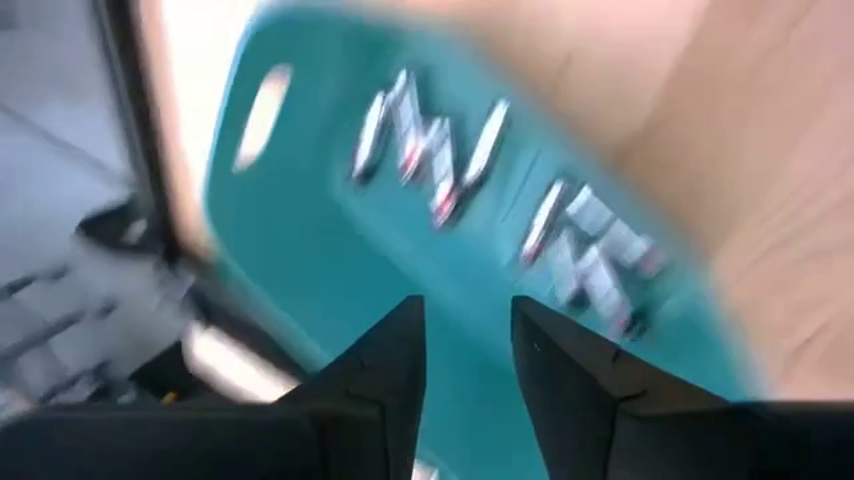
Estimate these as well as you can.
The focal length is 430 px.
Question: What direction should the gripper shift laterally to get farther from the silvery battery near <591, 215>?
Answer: left

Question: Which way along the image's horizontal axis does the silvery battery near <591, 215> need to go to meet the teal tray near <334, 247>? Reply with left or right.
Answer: left

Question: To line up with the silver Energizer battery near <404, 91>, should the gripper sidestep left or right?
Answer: left

